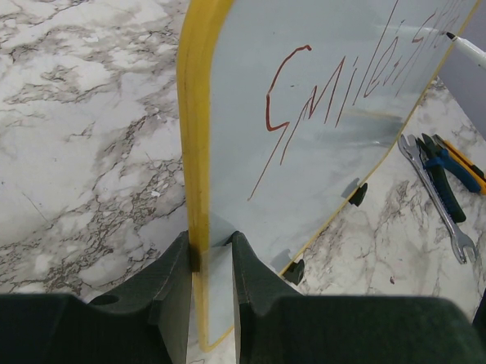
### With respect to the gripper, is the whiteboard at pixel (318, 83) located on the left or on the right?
right

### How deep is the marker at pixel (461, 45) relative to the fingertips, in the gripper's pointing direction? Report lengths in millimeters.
187 millimeters

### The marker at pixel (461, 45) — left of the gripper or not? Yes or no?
no

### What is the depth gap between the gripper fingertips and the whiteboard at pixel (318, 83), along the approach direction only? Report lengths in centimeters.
2.9 centimeters

